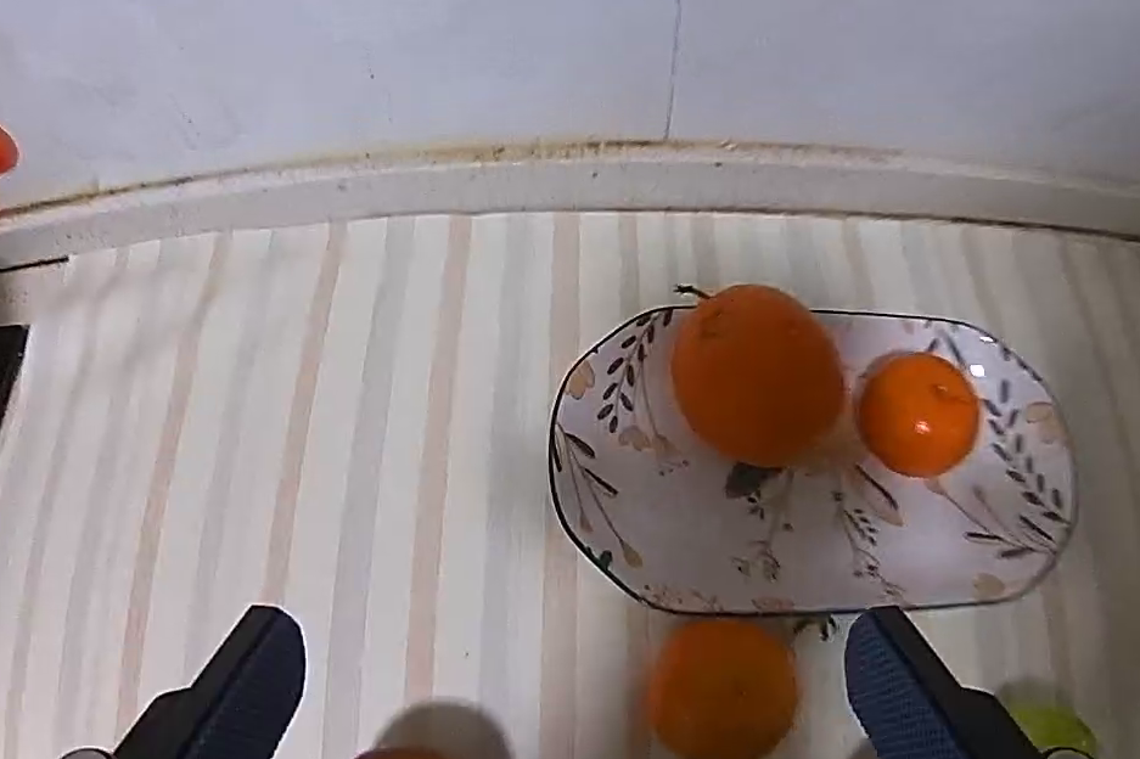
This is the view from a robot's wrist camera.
If this photo were turned upside down, which would then appear higher in it: the small orange at (724, 695) or the large orange at (758, 371)?
the small orange
If every pixel's x were replaced by width minus x, which side would the large orange at (758, 371) land on, right or left?
left
